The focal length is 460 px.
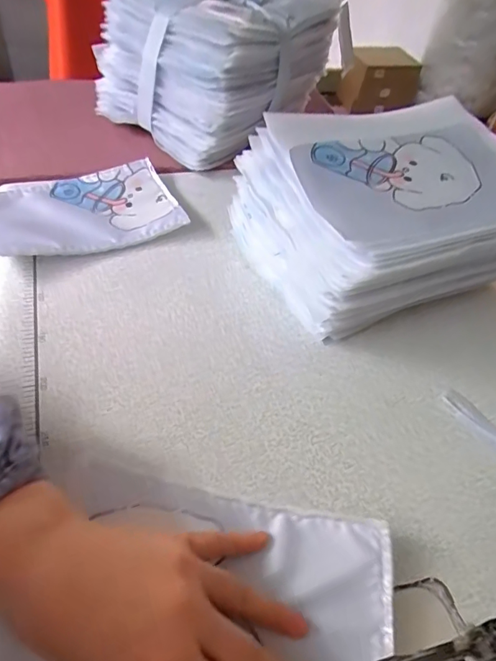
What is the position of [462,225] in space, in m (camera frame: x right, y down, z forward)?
(0.171, -0.084, 0.388)

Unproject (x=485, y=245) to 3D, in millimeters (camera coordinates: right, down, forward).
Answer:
(192, -69, 393)

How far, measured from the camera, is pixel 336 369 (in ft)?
1.348

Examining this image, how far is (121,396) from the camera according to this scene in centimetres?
36.8

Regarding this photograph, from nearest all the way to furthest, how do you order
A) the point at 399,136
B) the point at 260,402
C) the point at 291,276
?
the point at 260,402, the point at 291,276, the point at 399,136

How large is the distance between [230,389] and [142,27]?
16.61 inches

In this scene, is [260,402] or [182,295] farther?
[182,295]

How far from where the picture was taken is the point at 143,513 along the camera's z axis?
0.299 metres

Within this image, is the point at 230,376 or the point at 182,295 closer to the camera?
the point at 230,376

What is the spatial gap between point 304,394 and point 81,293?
8.93 inches

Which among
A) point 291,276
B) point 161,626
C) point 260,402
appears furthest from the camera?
point 291,276

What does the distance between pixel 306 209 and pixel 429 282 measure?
0.400 feet

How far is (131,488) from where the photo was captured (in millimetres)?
309

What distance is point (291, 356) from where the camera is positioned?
1.363ft

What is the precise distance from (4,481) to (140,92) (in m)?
0.494

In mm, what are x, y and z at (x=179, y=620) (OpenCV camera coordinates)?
(-34, 144, 223)

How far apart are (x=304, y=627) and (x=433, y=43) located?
2.580 meters

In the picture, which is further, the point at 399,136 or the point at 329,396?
the point at 399,136

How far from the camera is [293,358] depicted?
41.5cm

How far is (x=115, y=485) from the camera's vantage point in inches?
12.16

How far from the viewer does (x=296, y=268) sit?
1.334ft

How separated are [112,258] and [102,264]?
13mm

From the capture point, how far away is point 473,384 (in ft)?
1.386
